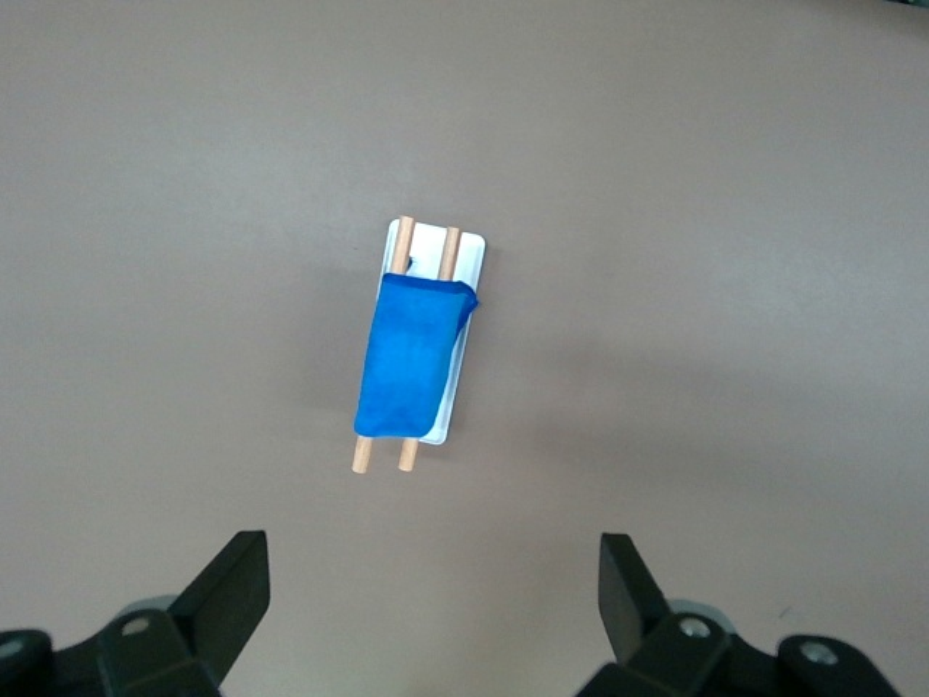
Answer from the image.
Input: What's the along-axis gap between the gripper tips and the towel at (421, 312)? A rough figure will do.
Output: 14 inches
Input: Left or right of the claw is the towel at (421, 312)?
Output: left
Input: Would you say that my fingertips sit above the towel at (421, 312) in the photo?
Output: no
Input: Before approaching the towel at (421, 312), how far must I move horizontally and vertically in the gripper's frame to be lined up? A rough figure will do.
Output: left by 1 inch / up by 3 inches
